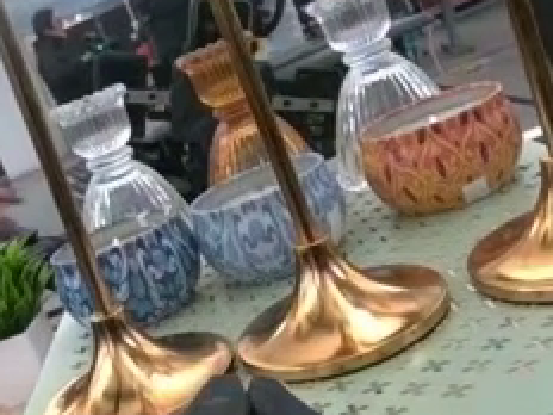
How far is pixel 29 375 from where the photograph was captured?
0.687 metres

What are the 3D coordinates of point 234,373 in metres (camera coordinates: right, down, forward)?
(-0.013, 0.052, 0.239)

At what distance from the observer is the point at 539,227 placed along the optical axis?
0.761 ft

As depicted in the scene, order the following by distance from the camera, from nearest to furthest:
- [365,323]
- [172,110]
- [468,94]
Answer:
[365,323] → [468,94] → [172,110]

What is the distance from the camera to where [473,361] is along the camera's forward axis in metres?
0.199

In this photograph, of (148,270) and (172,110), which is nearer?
(148,270)

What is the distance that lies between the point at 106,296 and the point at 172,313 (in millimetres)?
84

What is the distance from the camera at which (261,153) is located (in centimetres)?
38.4

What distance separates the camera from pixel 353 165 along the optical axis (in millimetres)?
395

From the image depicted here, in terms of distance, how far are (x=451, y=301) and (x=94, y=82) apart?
1.395ft

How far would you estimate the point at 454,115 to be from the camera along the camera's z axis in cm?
30.3

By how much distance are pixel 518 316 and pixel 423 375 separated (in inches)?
1.30

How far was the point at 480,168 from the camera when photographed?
0.307 meters

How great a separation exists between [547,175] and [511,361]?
0.214 ft

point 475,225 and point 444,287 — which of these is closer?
point 444,287

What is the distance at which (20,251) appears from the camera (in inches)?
28.21

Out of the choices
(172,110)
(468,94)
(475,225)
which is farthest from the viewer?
(172,110)

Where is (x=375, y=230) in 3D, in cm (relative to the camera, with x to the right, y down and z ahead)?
(3.9, 1.0, 32.5)

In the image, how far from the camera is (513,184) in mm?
314

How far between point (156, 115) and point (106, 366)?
1.195 feet

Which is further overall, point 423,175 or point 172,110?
point 172,110

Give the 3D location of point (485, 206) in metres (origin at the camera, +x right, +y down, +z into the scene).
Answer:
(0.077, 0.001, 0.303)
